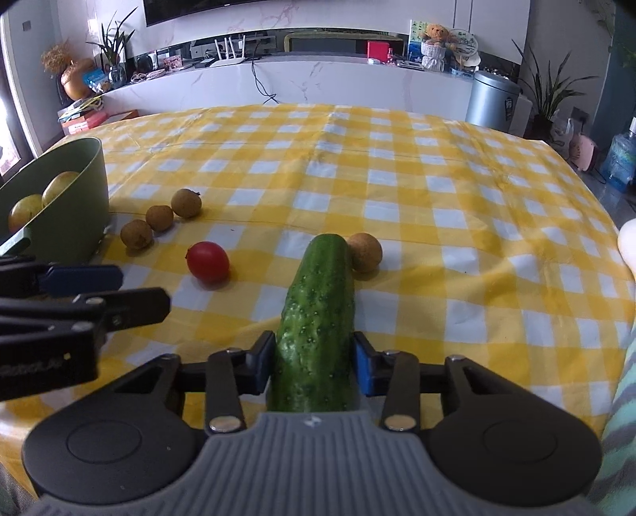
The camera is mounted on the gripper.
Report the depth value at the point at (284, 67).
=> I'd estimate 136.2 cm.
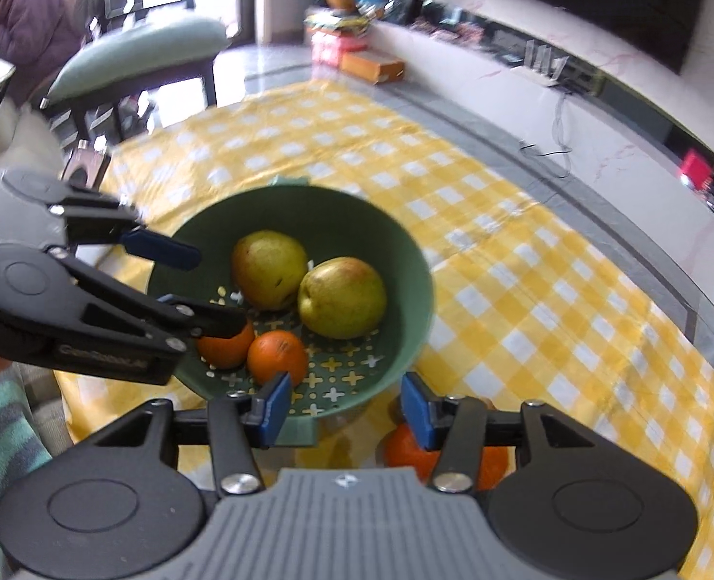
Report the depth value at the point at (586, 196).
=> I'd estimate 129.7 cm.
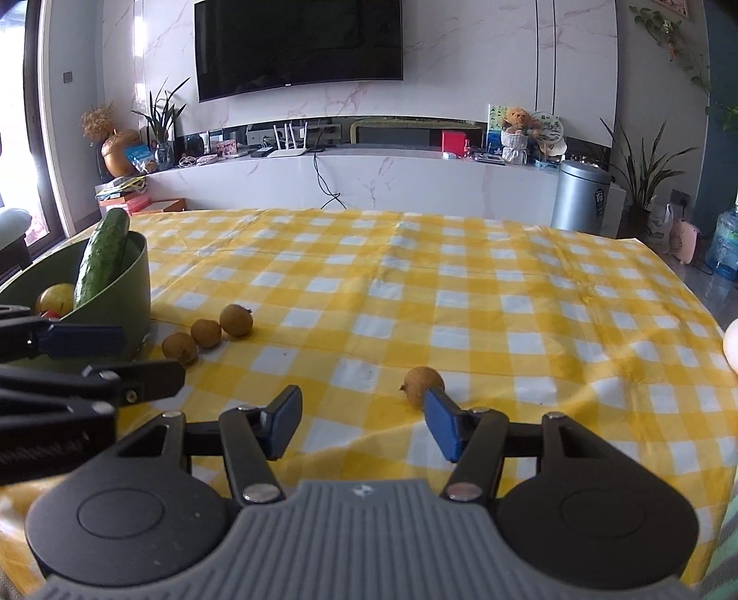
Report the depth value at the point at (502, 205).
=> I'd estimate 155.3 cm.
